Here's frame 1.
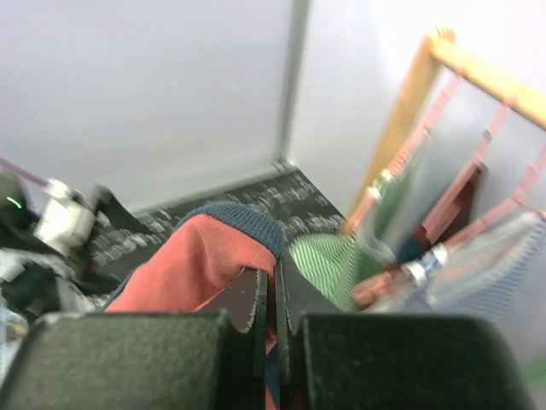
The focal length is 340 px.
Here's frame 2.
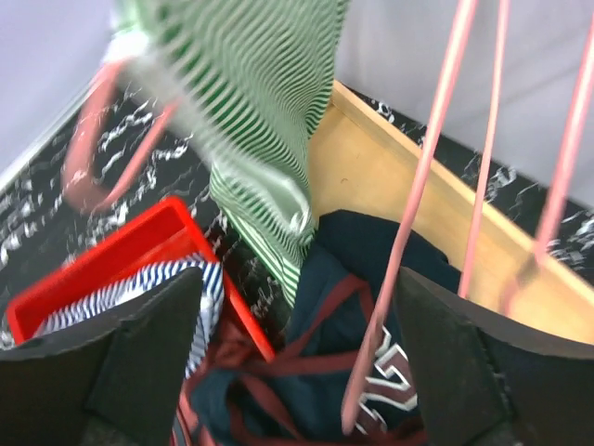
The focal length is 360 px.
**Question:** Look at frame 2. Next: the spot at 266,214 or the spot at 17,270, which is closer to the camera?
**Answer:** The spot at 266,214

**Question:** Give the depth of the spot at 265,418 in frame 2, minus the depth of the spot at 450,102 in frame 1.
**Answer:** -0.241 meters

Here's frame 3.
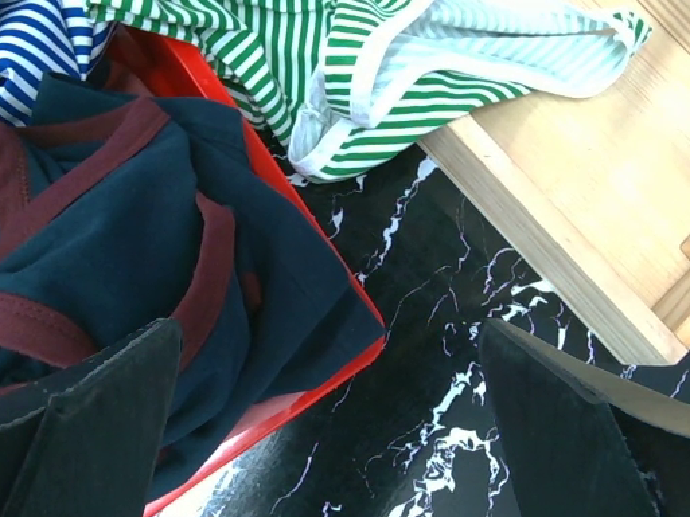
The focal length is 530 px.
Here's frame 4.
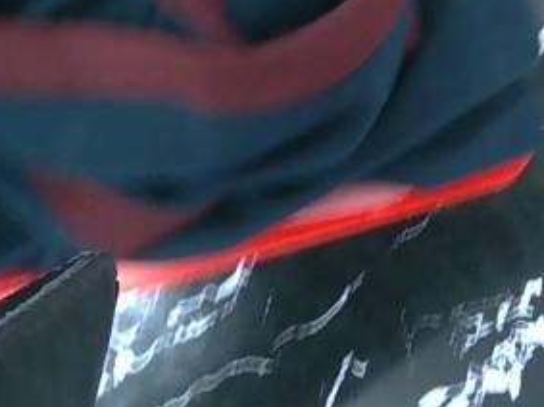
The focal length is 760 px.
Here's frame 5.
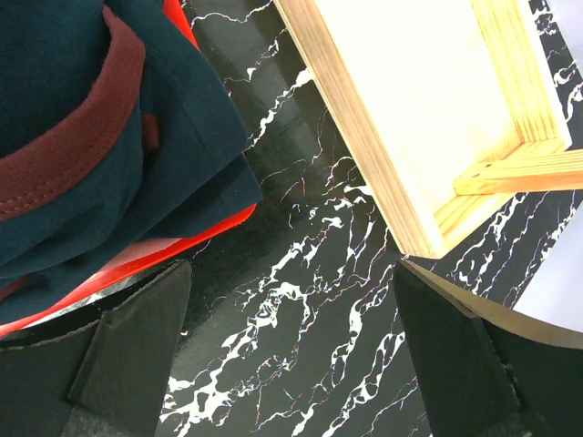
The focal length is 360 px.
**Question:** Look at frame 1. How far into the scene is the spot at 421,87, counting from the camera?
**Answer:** 0.525 meters

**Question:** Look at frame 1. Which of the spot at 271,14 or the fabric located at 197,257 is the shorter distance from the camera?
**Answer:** The fabric located at 197,257

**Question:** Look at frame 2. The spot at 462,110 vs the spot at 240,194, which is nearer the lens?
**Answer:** The spot at 240,194

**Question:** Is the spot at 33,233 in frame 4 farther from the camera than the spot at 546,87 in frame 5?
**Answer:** No

